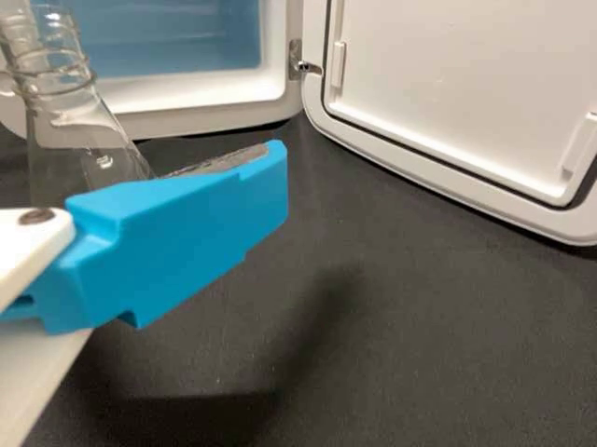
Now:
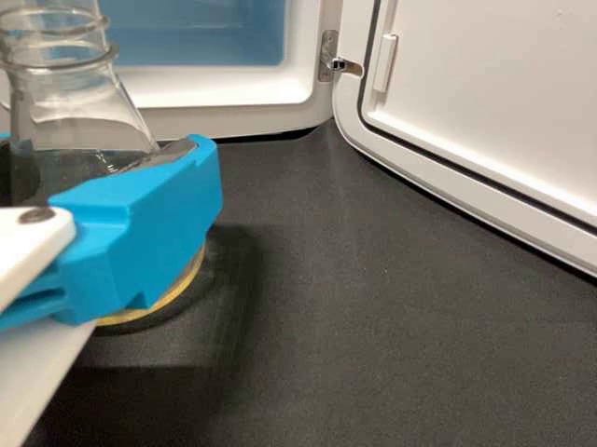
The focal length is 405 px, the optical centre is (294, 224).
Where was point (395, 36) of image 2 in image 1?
[344, 43]
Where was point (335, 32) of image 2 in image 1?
[299, 40]
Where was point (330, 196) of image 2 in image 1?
[302, 172]
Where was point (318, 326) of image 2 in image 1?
[291, 261]
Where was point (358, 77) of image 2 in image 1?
[319, 76]
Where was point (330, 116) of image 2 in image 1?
[301, 109]
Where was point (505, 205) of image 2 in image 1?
[432, 169]
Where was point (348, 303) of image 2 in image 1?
[313, 245]
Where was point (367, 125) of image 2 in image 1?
[329, 114]
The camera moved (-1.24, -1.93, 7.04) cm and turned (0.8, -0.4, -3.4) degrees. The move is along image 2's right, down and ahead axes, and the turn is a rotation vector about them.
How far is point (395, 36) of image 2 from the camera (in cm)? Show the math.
In image 1: (344, 43)
Lens distortion: small
Corrected for the turn = (344, 43) rotated by (-0.8, 0.4, 3.4) degrees = (357, 53)
Parallax in x = 357 - 395 = -38 px
Pixels from centre = 357 - 294 = 63 px
Depth = (focal length × move right - pixels from centre × move ahead) / parallax = (405 × (-1.24) - 63 × 7.04) / (-38) = (-502.2 - 443.52) / (-38) = -945.72 / (-38) = 24.9 cm
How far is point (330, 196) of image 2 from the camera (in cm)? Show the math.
In image 1: (302, 172)
Lens distortion: small
Corrected for the turn = (302, 172) rotated by (-0.8, 0.4, 3.4) degrees = (308, 178)
Parallax in x = 308 - 330 = -22 px
Pixels from centre = 308 - 294 = 14 px
Depth = (focal length × move right - pixels from centre × move ahead) / parallax = (405 × (-1.24) - 14 × 7.04) / (-22) = (-502.2 - 98.56) / (-22) = -600.76 / (-22) = 27.3 cm
